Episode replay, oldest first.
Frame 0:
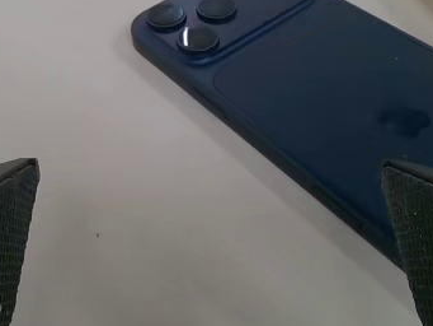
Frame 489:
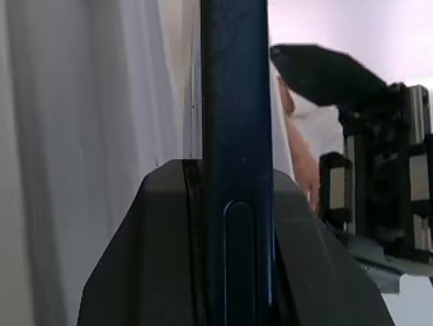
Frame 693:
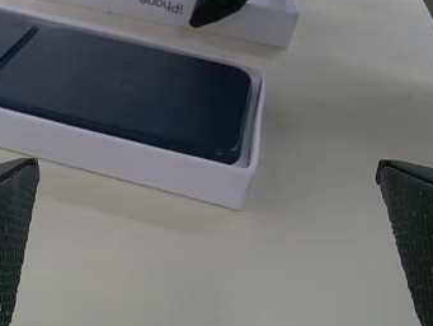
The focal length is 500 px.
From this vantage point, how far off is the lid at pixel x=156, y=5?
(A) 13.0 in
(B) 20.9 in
(A)
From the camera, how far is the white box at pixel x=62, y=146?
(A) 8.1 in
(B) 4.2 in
(A)
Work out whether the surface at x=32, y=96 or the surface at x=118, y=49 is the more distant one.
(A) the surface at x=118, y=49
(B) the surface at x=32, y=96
(A)
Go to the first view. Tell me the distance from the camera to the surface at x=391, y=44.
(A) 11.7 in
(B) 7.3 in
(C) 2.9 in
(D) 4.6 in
(B)
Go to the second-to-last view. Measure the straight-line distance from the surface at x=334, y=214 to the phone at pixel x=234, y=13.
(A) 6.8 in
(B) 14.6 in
(A)
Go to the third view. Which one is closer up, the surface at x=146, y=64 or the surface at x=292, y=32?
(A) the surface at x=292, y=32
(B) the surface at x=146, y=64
(B)
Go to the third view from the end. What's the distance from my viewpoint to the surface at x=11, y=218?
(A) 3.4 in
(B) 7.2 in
(A)
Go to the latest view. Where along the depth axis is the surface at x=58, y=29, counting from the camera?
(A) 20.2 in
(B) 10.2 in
(B)
